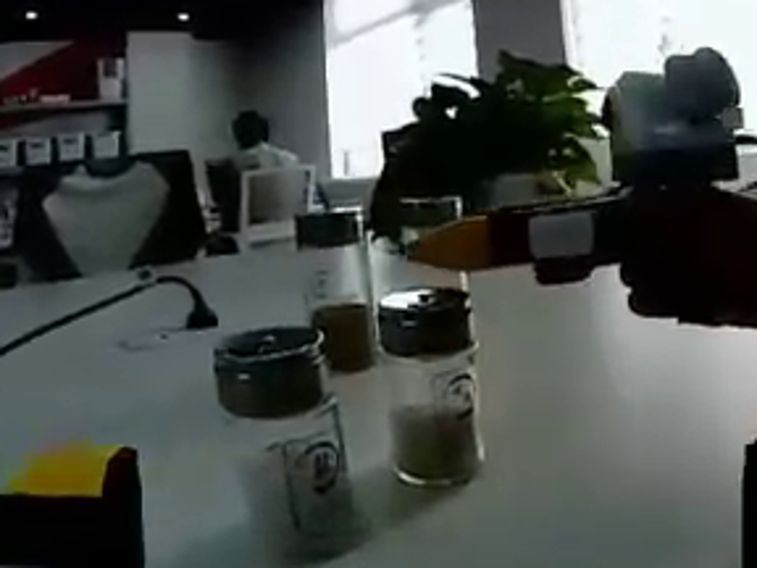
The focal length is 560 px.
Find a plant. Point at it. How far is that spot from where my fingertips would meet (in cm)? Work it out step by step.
Where the fingertips would meet: pixel (436, 424), depth ≈ 12.4 cm
Plant: pixel (477, 132), depth ≈ 104.2 cm
Ahead = object depth − fingertip depth = 104.2 − 12.4 = 91.8 cm
Right of the fingertips ≈ 5.8 cm
Down from the fingertips ≈ -19.8 cm
Straight-line distance = √(ahead² + right² + down²) = √(91.8² + 5.8² + (-19.8)²) = 94.1 cm
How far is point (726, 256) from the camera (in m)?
0.26
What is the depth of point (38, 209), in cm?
98.7
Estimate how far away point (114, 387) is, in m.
0.36
